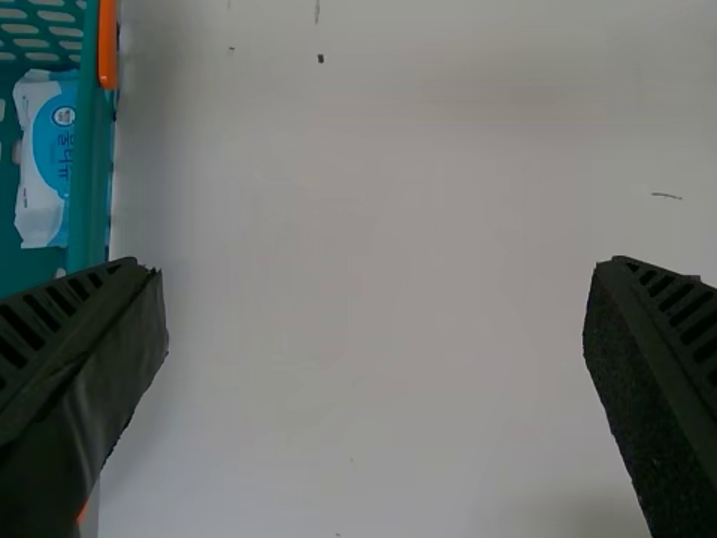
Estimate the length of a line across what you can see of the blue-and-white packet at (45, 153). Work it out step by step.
Actual size ≈ 14.2 cm
Edges: (45, 70), (45, 245)
Size in the image = 245 - 70 = 175 px
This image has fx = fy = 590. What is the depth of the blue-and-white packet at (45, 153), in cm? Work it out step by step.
Depth = focal length * actual size / size in the image = 590 * 14.2 / 175 = 47.9 cm
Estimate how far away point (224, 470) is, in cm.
33.5
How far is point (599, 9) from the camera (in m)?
0.43
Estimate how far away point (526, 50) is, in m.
0.41
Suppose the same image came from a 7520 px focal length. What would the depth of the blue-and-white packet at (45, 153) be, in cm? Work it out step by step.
Depth = focal length * actual size / size in the image = 7520 * 14.2 / 175 = 610.2 cm
